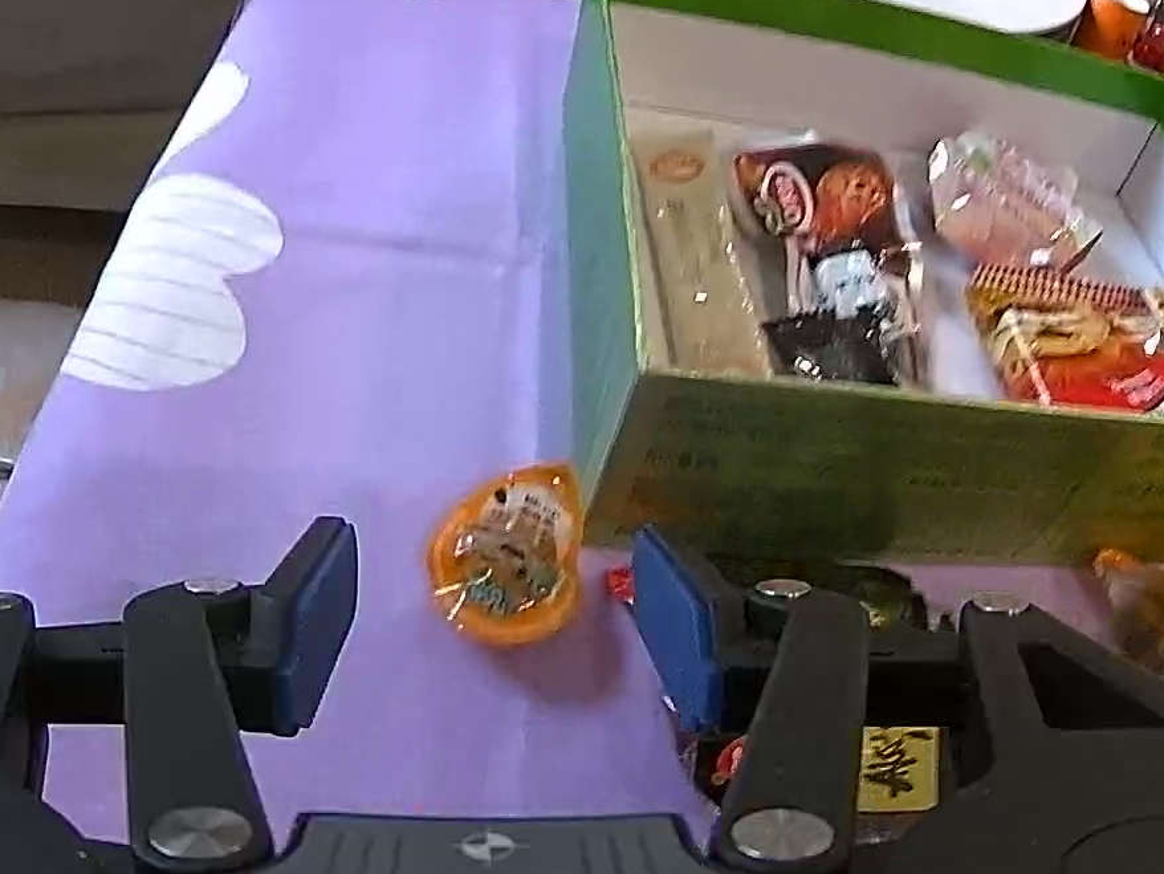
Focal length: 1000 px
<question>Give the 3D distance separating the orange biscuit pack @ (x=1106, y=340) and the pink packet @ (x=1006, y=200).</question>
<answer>about 2.7 inches</answer>
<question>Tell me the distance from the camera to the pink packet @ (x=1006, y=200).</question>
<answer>about 13.0 inches</answer>
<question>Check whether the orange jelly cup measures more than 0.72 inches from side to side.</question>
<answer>yes</answer>
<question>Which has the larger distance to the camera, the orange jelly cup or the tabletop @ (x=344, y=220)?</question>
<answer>the tabletop</answer>
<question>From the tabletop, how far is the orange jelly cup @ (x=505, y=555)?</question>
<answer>about 5.4 inches</answer>
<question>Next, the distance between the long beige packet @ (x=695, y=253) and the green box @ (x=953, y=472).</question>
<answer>about 4.7 inches</answer>
